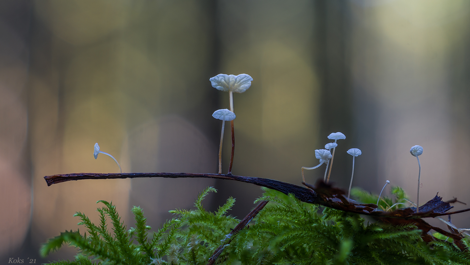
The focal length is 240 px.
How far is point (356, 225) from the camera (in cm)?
5.1
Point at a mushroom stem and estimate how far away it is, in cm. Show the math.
Position in the image: (418, 186)
Edge pixels: (417, 156), (417, 212)
Apparent size = 212 - 156 = 56 px
True size ≈ 1.1 cm
Depth = focal length × true size / apparent size = 240 × 1.1 / 56 = 4.7 cm
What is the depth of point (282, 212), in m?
0.055
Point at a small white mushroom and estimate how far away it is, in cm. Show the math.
Position in the image: (416, 153)
Edge pixels: (416, 145), (418, 212)
Apparent size = √((418 - 416)² + (212 - 145)²) = 67 px
True size ≈ 1.3 cm
Depth = focal length × true size / apparent size = 240 × 1.3 / 67 = 4.7 cm
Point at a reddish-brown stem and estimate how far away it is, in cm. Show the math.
Position in the image: (232, 146)
Edge pixels: (230, 173), (232, 120)
Apparent size = √((232 - 230)² + (173 - 120)²) = 53 px
True size ≈ 1.1 cm
Depth = focal length × true size / apparent size = 240 × 1.1 / 53 = 5.0 cm
